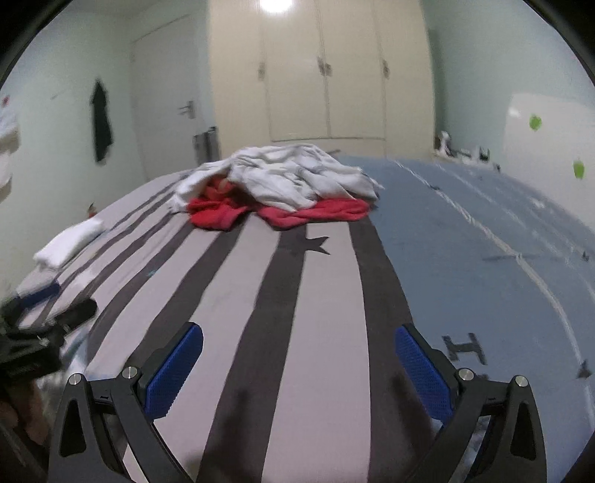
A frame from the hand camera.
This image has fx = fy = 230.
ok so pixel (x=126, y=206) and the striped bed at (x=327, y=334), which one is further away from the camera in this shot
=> Pixel (x=126, y=206).
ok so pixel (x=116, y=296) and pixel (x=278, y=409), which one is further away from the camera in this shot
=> Pixel (x=116, y=296).
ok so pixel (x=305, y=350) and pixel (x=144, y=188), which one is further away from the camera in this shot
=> Pixel (x=144, y=188).
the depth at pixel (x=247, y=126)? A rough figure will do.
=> About 55 in.
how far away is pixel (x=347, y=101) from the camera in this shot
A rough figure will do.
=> About 50 in.
